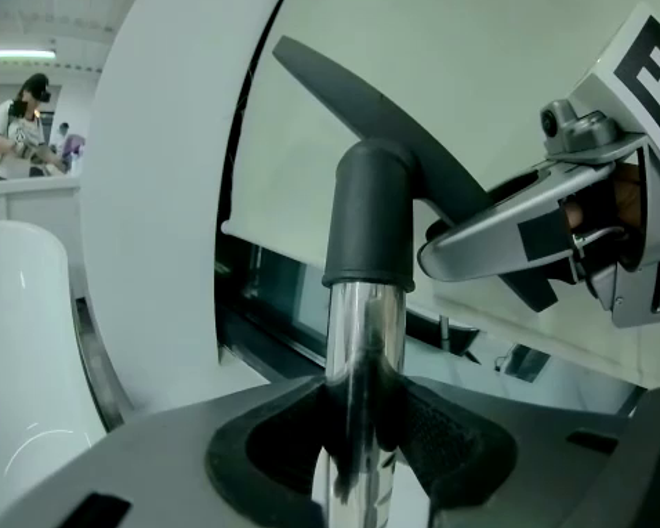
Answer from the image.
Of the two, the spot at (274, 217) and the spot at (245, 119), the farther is the spot at (245, 119).
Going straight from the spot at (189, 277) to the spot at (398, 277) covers fourteen inches.
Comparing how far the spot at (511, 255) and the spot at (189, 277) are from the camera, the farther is the spot at (189, 277).
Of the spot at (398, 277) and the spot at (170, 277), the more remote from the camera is the spot at (170, 277).
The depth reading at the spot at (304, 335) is twenty inches.
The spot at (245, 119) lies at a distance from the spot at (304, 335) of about nineteen inches.
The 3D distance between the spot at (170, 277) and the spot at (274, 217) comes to eight inches.
